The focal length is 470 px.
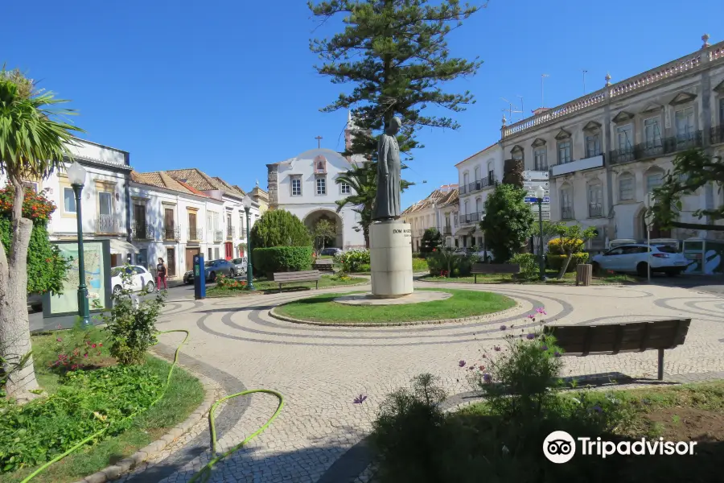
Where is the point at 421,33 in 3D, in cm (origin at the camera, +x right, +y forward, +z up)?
(274, 2155, 950)

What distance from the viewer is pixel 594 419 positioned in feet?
10.2

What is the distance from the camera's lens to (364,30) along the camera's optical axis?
20312 millimetres

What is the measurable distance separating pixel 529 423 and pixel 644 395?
2436mm

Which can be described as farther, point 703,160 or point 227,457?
point 227,457

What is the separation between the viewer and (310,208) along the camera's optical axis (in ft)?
165

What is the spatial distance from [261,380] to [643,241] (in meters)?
21.5

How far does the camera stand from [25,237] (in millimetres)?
5199

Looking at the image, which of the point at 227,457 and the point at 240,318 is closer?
the point at 227,457

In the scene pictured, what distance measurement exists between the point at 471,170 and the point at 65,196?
115 feet

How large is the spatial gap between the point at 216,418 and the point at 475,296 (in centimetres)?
880

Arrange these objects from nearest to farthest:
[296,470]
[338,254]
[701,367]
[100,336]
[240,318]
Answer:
[296,470], [701,367], [100,336], [240,318], [338,254]

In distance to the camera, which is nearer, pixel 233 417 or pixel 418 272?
pixel 233 417

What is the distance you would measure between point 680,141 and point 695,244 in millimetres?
9024

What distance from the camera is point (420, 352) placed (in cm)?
718

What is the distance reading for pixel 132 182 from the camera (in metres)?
28.8

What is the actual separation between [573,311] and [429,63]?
50.4 feet

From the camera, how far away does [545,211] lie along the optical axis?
24828 millimetres

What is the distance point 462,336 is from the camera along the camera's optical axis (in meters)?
8.24

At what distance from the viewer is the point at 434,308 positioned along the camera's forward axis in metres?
10.5

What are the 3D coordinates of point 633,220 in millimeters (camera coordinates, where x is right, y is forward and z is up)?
(16467, 28609, 1244)

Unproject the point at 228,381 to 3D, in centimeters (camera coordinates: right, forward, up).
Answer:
(-175, 618, -184)

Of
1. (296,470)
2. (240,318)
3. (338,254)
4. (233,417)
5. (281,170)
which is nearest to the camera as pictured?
(296,470)
